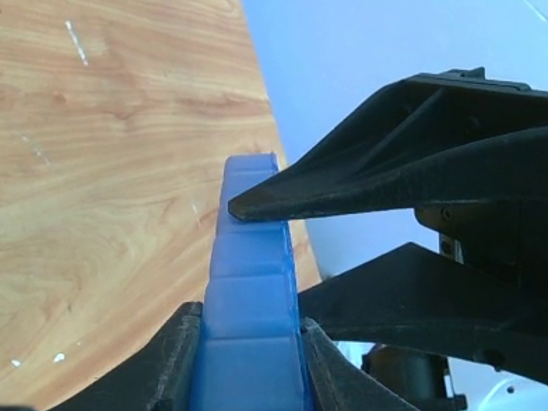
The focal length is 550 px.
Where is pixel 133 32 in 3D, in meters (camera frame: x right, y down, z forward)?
(-0.101, -0.123, 0.398)

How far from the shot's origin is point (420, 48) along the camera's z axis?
0.722 meters

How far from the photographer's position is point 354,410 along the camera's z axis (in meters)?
0.081

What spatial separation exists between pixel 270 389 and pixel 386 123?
12.0 cm

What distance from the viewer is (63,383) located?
0.244 meters

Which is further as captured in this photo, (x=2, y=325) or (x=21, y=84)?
(x=21, y=84)

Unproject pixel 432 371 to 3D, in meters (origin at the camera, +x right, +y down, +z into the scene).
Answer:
(0.130, 0.136, 0.442)

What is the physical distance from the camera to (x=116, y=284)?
0.994ft

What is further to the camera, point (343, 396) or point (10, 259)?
point (10, 259)

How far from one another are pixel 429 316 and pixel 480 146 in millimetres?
62

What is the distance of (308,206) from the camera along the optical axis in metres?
0.165

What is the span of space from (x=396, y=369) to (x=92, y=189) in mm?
291

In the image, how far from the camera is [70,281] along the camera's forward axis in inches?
10.51

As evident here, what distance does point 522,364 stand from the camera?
0.560ft

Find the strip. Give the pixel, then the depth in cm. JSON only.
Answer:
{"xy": [252, 380], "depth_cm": 10.3}

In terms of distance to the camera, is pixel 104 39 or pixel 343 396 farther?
pixel 104 39

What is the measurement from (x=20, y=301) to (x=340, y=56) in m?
0.605

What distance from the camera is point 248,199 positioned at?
17.6 centimetres
